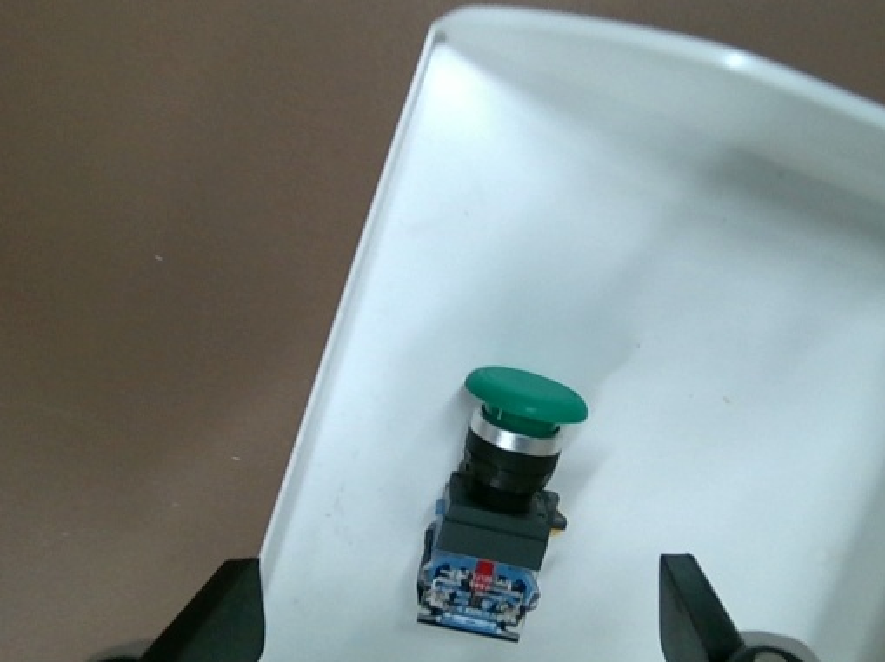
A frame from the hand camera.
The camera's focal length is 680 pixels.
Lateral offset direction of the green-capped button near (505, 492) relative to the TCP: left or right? Right.
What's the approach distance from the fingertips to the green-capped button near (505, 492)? Approximately 4.0 centimetres.
